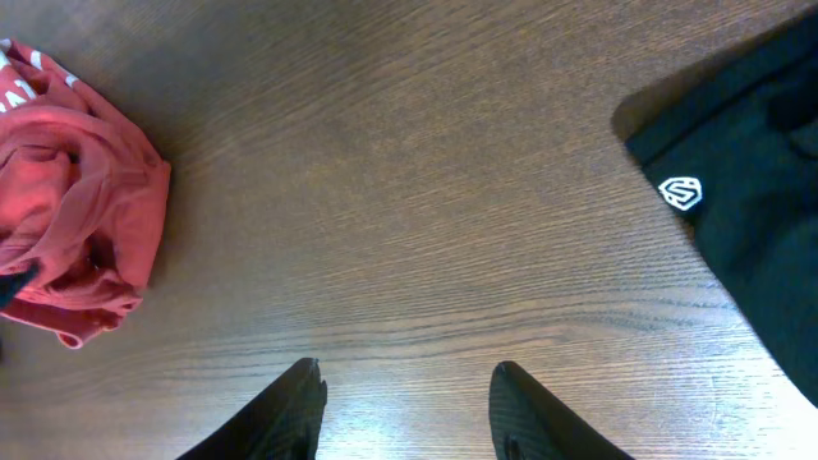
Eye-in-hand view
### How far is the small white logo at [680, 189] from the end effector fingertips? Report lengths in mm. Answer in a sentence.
Measured at the fingertips, my distance to the small white logo at [680, 189] is 165 millimetres.

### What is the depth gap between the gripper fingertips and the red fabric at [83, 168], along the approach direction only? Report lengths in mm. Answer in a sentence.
The remaining forward travel before the fingers are even with the red fabric at [83, 168] is 218 millimetres.

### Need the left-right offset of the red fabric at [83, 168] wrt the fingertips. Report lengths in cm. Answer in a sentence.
The off-center distance of the red fabric at [83, 168] from the gripper centerline is 23.7 centimetres left.

